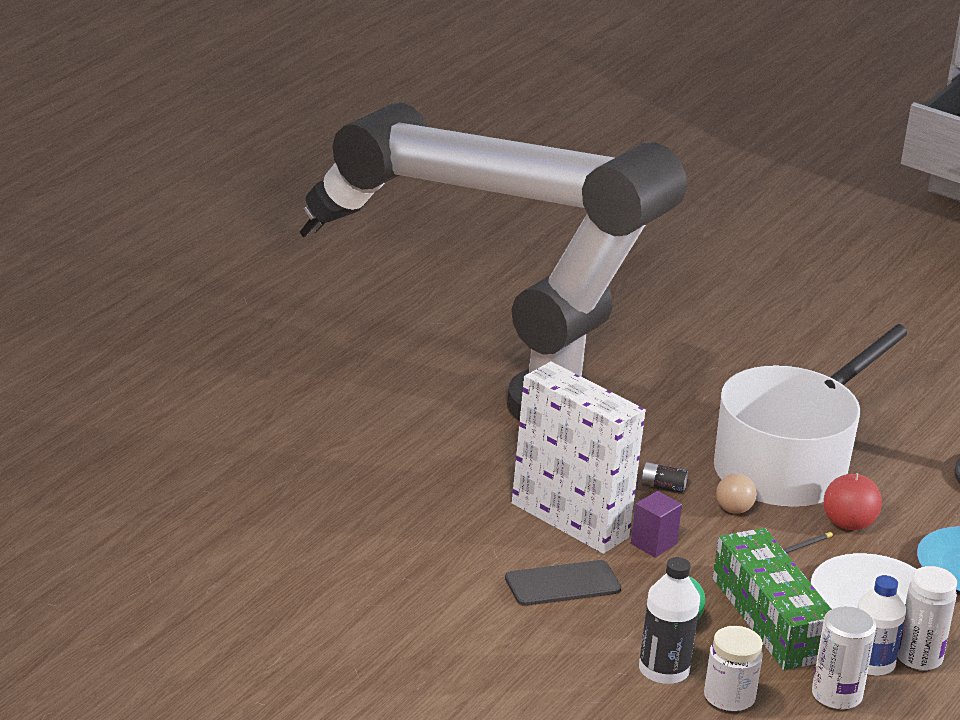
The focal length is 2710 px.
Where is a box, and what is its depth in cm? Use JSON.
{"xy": [577, 456], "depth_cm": 369.9}
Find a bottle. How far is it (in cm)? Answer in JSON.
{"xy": [670, 625], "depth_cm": 344.9}
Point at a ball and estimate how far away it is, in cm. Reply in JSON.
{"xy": [736, 493], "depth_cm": 380.8}
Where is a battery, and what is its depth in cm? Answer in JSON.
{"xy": [664, 477], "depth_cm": 386.3}
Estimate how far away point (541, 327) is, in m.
3.920
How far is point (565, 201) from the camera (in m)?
3.835
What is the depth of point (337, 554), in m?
3.686
